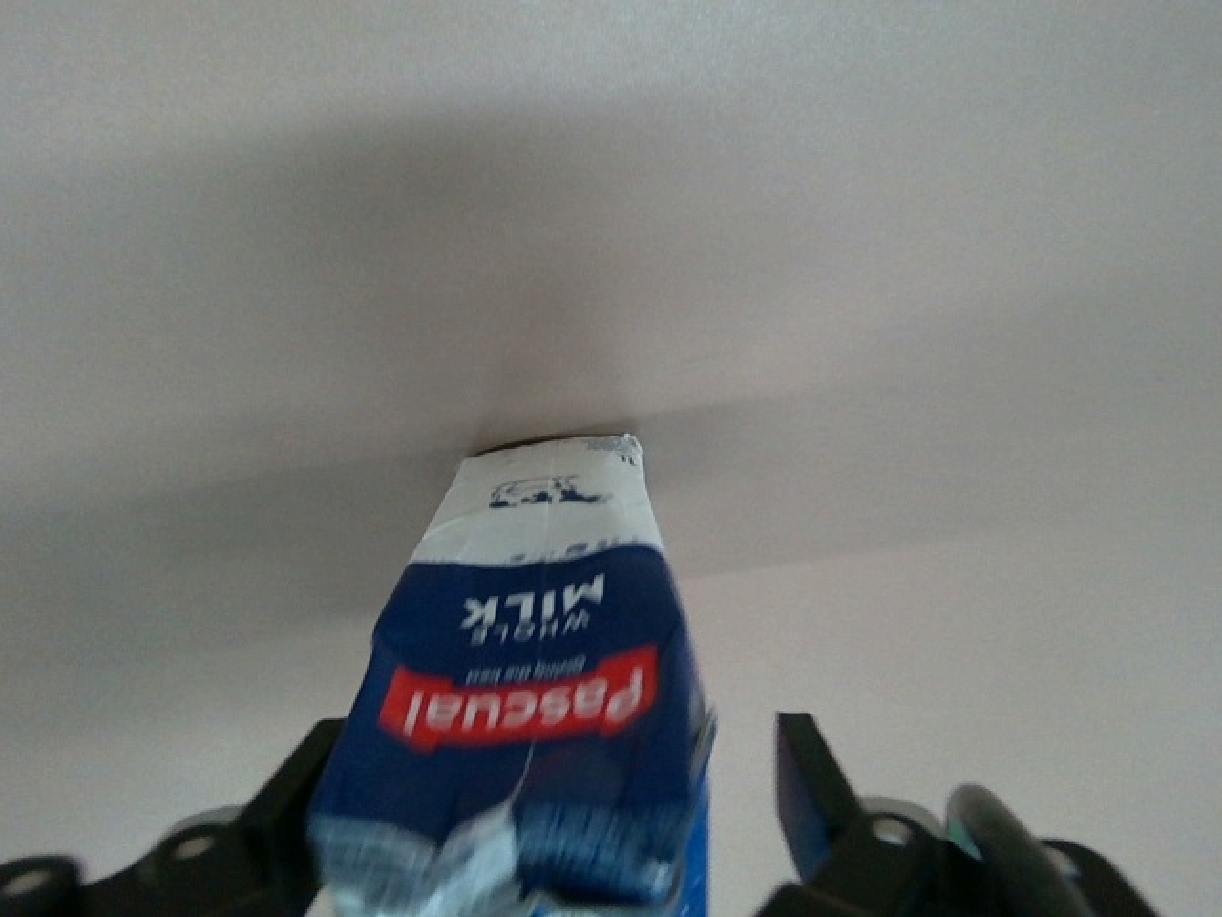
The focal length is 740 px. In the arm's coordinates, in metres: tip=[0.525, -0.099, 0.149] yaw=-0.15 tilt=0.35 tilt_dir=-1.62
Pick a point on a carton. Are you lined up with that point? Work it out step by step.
Carton: at (537, 709)
Spot straight below the gripper: (571, 455)
Gap right in the image ≈ -0.004 m
Gap up in the image ≈ 0.029 m (measured in the arm's xy plane; from this camera angle, the point appears below the landing spot)
Image right, in the arm's axes = (cos(yaw), sin(yaw)) = (cos(-0.15), sin(-0.15)) = (0.989, -0.149)
Image up, in the arm's axes = (-sin(yaw), cos(yaw)) = (0.149, 0.989)
Move = gap right * image right + gap up * image up = -0.004 * (0.989, -0.149) + 0.029 * (0.149, 0.989) = (0.000, 0.029) m
Target = tip + move = (0.525, -0.099) + (0.000, 0.029) = (0.525, -0.070) m
Distance to move = sqrt(0.000^2 + 0.029^2) = 0.029 m
Lined up (within 0.02 m)? 0.029 >= 0.02, so no
